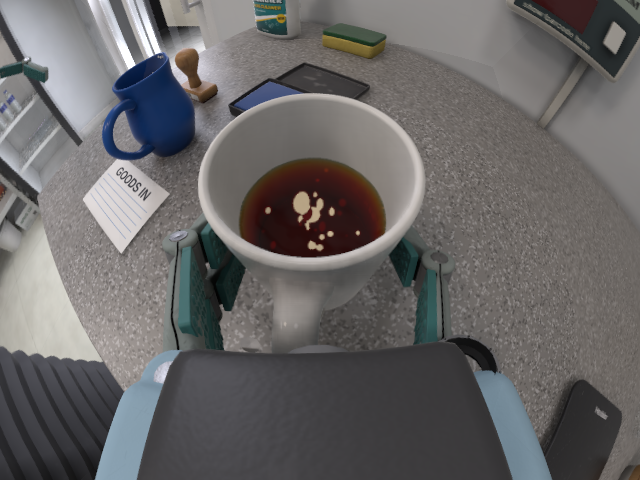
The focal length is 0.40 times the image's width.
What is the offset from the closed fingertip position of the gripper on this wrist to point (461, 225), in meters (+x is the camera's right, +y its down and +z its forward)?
(0.134, -0.011, 0.078)

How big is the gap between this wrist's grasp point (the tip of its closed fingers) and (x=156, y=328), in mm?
152

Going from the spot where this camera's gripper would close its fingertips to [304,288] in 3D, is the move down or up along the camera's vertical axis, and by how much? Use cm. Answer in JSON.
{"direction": "down", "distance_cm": 1.7}

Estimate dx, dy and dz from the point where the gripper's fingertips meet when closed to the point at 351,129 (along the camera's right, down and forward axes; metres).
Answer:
(0.018, -0.048, -0.023)

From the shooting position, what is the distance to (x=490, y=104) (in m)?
0.305

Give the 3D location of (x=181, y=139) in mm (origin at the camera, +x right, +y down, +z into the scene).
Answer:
(-145, -105, 226)

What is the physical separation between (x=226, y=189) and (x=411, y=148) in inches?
2.95

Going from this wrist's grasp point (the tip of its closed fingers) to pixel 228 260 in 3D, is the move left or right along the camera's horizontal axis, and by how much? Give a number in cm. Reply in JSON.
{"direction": "left", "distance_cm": 4.1}

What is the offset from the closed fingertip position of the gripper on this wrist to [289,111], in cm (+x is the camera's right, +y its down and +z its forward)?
(-1.0, -5.4, -3.0)

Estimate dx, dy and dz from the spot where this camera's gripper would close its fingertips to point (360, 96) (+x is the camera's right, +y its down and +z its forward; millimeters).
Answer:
(54, -175, 147)

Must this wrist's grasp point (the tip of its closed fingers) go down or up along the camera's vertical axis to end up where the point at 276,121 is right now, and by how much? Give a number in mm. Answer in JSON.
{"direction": "up", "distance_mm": 51}

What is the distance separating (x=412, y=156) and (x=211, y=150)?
7.3cm

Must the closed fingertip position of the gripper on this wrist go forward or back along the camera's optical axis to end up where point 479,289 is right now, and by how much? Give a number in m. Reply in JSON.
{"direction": "forward", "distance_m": 0.053}

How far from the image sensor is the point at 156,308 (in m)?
0.175

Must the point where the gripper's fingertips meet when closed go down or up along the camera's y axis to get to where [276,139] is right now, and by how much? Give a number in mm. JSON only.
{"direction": "up", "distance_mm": 45}

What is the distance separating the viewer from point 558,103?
240 millimetres

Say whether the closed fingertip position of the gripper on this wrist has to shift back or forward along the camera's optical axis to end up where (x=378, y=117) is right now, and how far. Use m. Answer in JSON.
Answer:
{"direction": "back", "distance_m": 0.038}

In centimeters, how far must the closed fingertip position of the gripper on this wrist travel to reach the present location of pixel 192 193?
15.3

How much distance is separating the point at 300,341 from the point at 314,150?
0.096 meters

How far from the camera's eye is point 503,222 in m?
0.214
